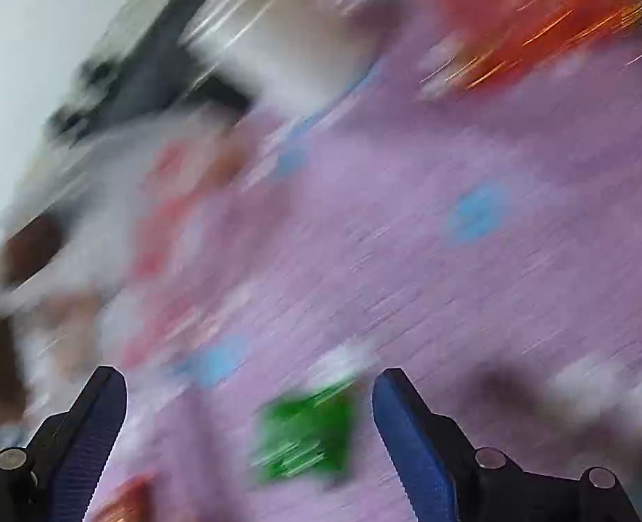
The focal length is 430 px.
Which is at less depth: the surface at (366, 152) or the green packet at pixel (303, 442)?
The green packet at pixel (303, 442)
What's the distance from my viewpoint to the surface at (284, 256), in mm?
Approx. 234 mm
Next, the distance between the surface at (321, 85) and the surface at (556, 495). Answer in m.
Approx. 0.263 m
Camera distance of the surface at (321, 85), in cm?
Approx. 26.8 cm
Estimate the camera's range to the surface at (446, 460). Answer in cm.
Approx. 7.7 cm
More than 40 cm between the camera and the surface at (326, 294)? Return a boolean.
False
